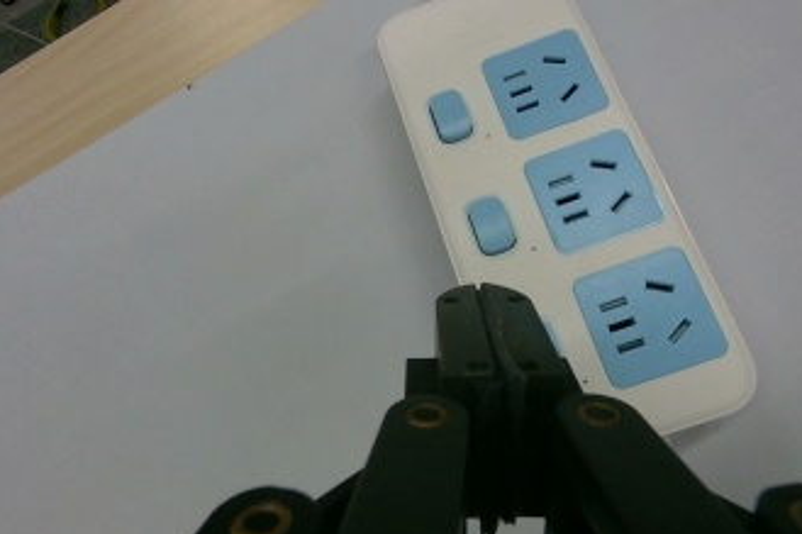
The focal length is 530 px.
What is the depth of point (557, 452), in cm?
7.3
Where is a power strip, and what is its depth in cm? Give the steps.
Pixel: (564, 227)
Endpoints: (456, 267), (657, 168)
Apparent span = sqrt((657 - 456)**2 + (267 - 168)**2) = 224 px
Physical span ~ 6.9 cm
Depth = focal length * physical span / apparent span = 530 * 6.9 / 224 = 16.3 cm
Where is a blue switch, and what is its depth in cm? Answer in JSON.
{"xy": [452, 120], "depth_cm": 17.6}
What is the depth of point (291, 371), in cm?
19.4
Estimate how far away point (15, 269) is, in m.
0.226
